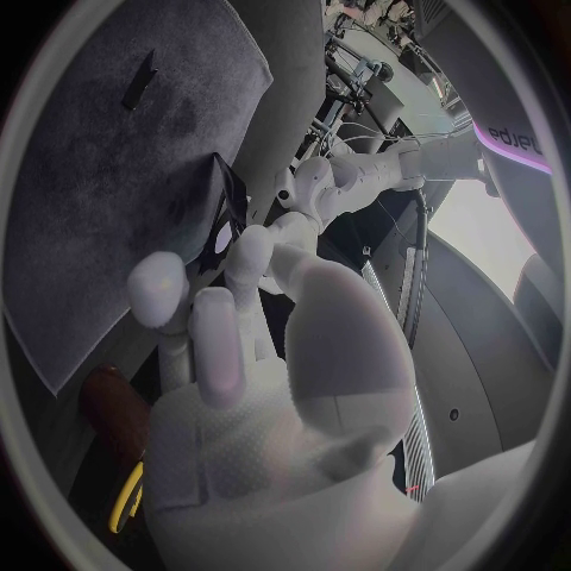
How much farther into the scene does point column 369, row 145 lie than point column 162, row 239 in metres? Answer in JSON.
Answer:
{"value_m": 0.834}
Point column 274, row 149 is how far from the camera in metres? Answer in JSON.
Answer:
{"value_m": 0.376}
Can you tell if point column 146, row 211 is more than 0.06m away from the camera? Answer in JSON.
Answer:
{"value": true}
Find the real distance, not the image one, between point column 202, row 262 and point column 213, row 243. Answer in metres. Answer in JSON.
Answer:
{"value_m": 0.043}
